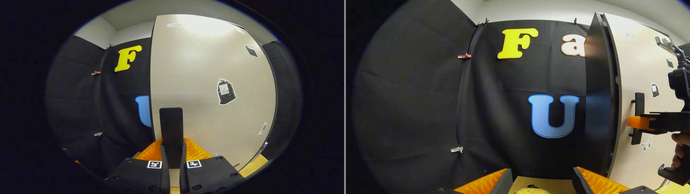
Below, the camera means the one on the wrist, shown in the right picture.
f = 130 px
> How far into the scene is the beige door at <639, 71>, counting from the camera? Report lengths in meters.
0.232 meters
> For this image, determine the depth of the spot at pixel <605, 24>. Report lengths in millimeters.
289 millimeters
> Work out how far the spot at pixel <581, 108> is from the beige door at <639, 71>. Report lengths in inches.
20.6 inches
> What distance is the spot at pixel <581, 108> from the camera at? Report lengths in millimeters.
720 millimeters
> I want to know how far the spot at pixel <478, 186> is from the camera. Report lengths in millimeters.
95 millimeters
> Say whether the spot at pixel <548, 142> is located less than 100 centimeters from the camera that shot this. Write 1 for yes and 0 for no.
1
